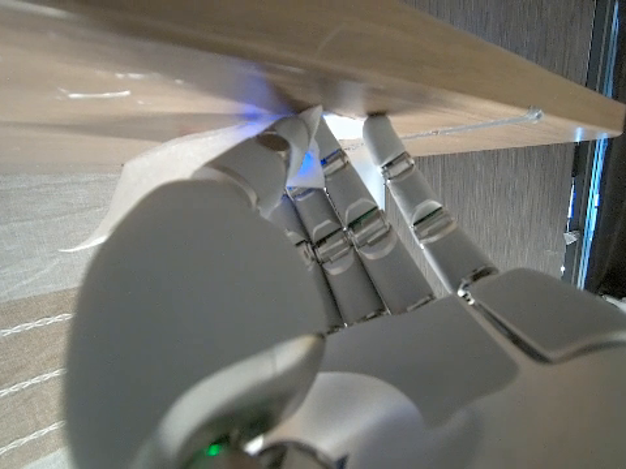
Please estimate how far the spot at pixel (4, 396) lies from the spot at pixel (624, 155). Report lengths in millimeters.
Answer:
I'd say 1934mm.
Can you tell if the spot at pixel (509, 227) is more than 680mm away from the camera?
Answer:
yes
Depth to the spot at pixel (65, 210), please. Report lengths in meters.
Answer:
0.639m or so.
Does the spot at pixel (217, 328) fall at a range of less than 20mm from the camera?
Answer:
no
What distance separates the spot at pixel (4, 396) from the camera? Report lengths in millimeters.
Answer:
About 615mm from the camera.
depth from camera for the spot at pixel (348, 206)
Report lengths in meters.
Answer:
Around 0.121m.
